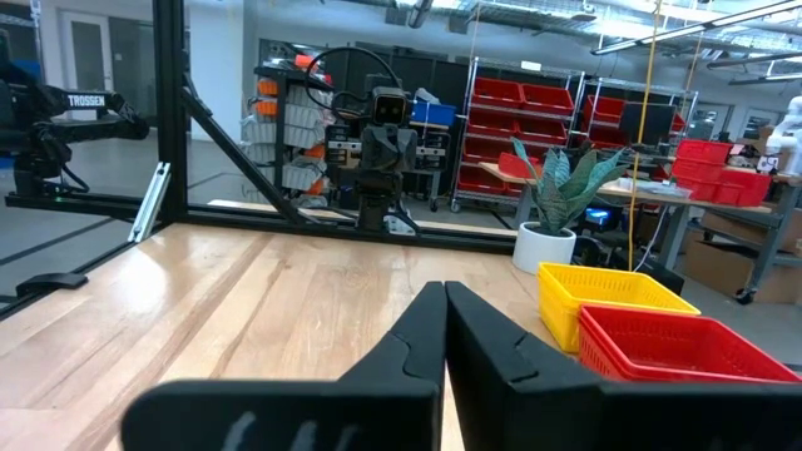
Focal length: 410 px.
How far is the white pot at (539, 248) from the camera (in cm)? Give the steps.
Physical span ~ 9.2 cm
Edges: (515, 243), (570, 256)
Span in pixels = sqrt((570 - 515)**2 + (256 - 243)**2) = 57 px
Depth = focal length * physical span / span in pixels = 410 * 9.2 / 57 = 66.2 cm
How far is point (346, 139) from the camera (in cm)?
57.5
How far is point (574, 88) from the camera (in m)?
4.477
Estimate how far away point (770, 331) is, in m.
2.519
